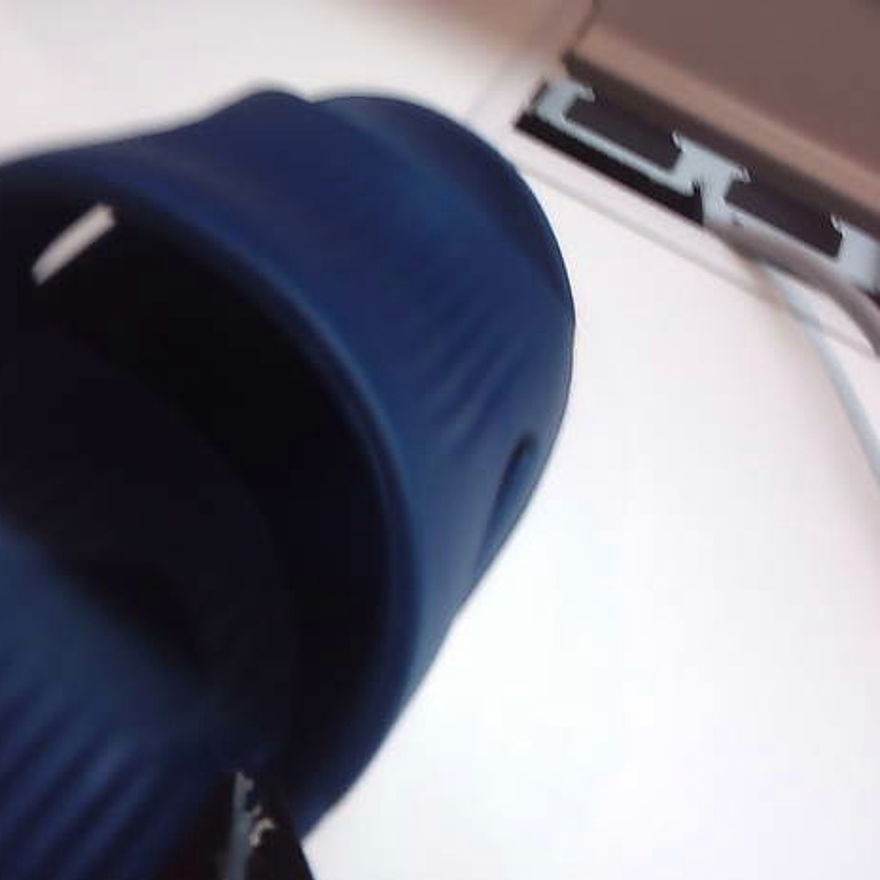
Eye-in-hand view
Could you estimate how far the ridged strap @ x=339, y=379 is from the fingertips of the gripper?
(a) 5.1 centimeters (b) 3.6 centimeters (c) 2.5 centimeters
Answer: (a) 5.1 centimeters
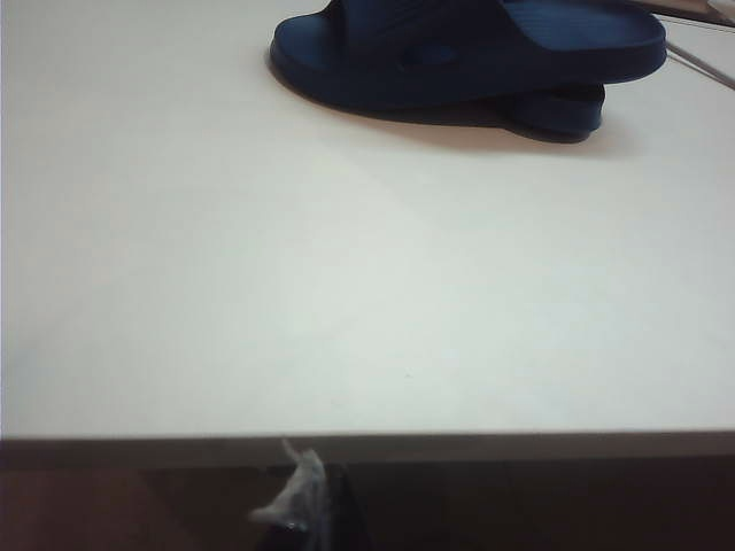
Could you estimate how far the slippers @ x=471, y=52 is from the fingertips of the gripper?
(a) 22.1 centimeters (b) 31.4 centimeters
Answer: (b) 31.4 centimeters
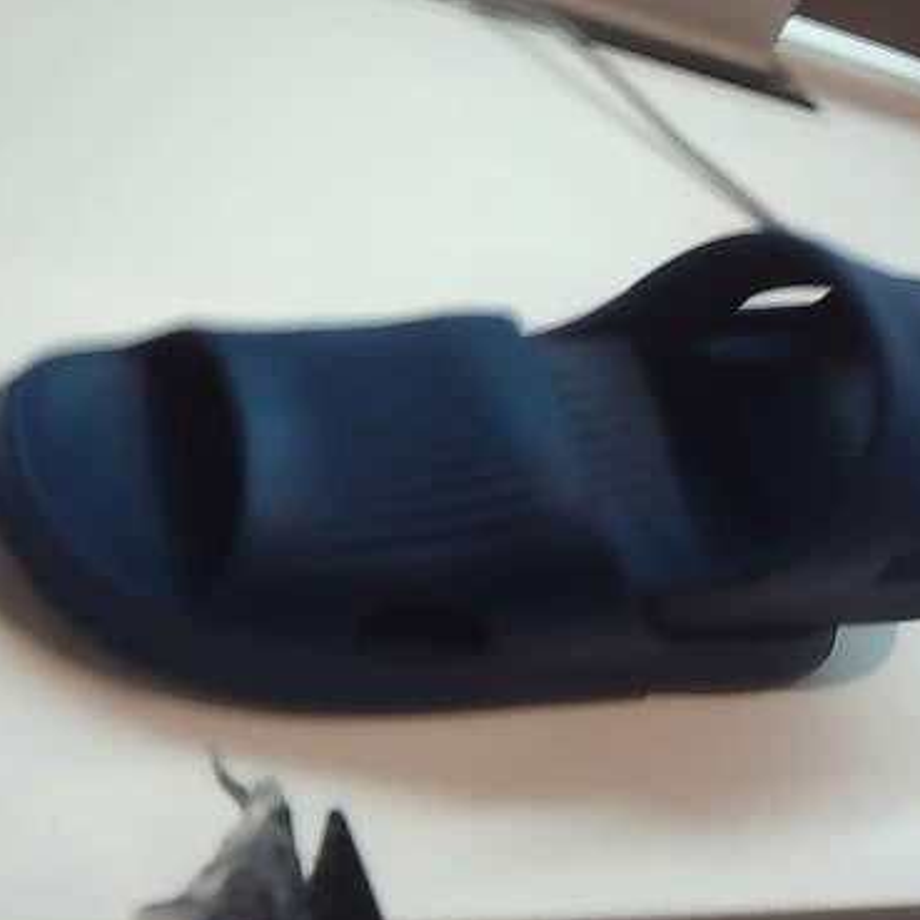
Could you estimate how far the slippers @ x=544, y=484 is from the fingertips of the gripper?
(a) 9.9 centimeters (b) 19.9 centimeters
Answer: (b) 19.9 centimeters
